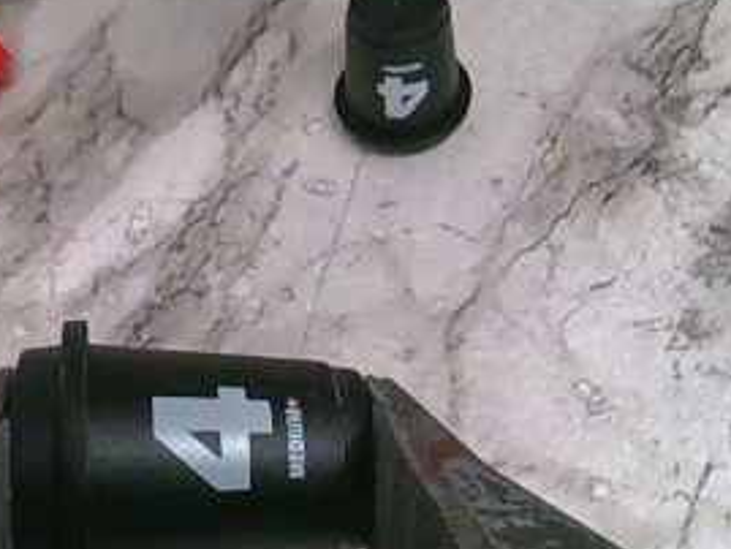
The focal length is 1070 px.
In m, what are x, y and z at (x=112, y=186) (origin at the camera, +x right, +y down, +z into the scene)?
(-0.073, -0.025, 0.299)

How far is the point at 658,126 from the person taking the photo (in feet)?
0.946

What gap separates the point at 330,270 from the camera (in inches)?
10.84

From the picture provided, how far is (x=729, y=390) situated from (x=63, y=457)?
170mm

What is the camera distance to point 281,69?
316 mm

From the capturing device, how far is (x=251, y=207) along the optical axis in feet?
0.947

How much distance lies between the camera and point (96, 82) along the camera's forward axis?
32.3 centimetres

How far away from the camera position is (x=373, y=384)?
0.462ft

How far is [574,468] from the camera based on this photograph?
24.0cm

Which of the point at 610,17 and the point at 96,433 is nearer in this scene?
the point at 96,433

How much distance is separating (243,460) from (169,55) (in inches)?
8.83

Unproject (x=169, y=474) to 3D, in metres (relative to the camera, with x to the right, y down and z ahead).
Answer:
(-0.023, 0.023, 0.122)

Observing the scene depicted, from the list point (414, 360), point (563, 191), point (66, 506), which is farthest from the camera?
point (563, 191)

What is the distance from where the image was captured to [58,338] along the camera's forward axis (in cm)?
27.3

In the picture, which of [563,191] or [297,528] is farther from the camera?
[563,191]

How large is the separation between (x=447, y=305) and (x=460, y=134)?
0.178 ft

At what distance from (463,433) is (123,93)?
0.150 meters

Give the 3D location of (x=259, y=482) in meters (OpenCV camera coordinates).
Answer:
(-0.013, 0.025, 0.126)

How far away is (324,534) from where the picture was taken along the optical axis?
0.132 metres

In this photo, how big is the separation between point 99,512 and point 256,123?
19.8 cm

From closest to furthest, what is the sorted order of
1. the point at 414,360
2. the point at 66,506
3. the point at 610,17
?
the point at 66,506, the point at 414,360, the point at 610,17

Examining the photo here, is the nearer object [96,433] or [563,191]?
[96,433]

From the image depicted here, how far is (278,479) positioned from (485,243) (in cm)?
15.7
